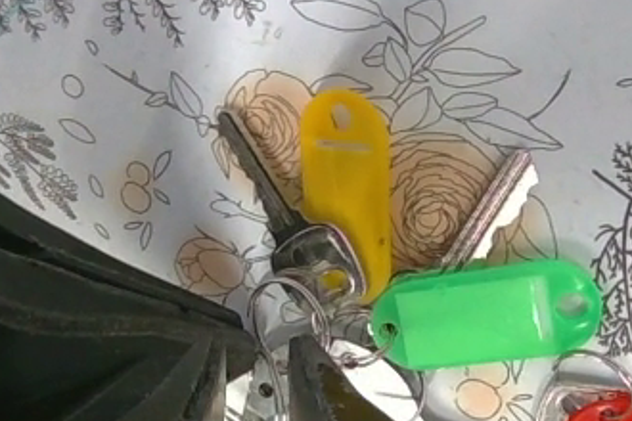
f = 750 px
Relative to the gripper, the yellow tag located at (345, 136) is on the right.
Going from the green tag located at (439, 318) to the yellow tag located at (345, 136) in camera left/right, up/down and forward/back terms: 21 millimetres left, 39 millimetres up and 6 millimetres back.
